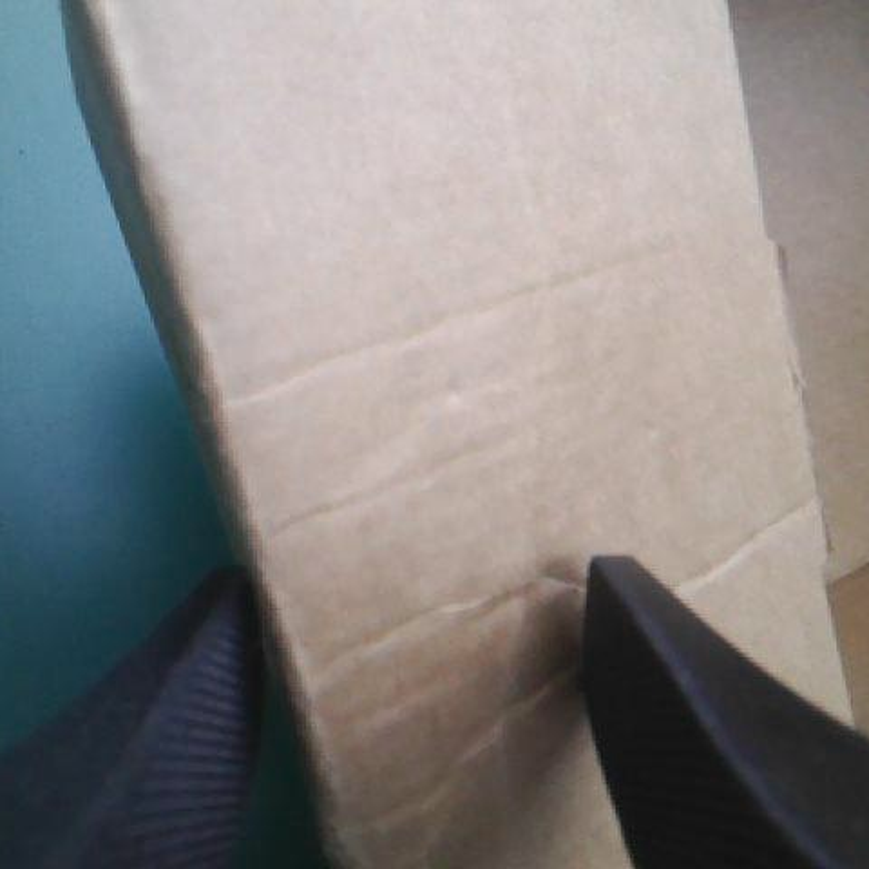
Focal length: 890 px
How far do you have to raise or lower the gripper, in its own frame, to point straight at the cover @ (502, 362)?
0.032 metres up.
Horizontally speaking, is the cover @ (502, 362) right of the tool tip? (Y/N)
Y.
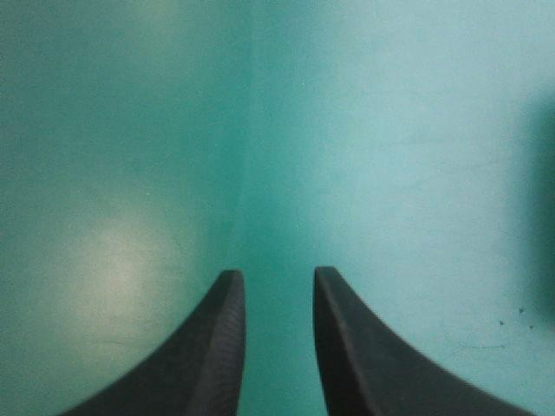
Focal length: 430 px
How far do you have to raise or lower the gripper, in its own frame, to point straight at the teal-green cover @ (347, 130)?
0.012 metres up.
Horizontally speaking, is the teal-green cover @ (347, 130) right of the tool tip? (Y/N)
Y.
